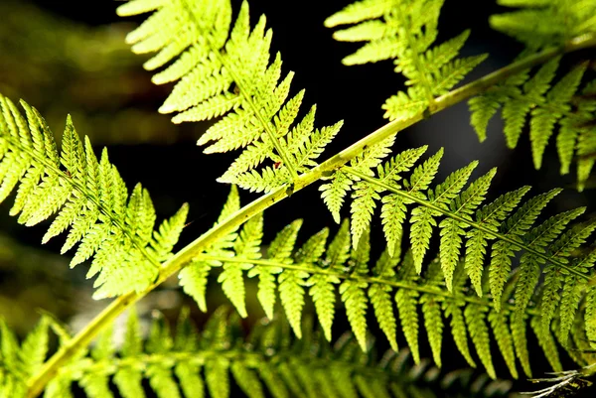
<question>How far into the scene is the frond midrib at pixel (364, 278), counting from the camera?
A) 154 mm
B) 242 mm</question>
<answer>A</answer>
